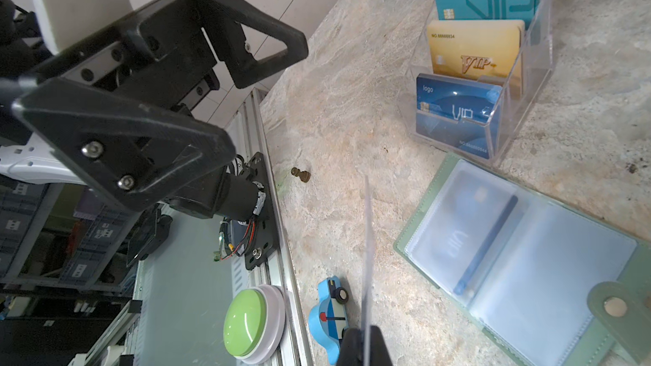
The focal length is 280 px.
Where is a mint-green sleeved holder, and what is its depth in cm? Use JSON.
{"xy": [638, 334], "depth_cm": 14.9}
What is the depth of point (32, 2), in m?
0.12
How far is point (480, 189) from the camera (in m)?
0.24
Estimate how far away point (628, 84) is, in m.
0.20
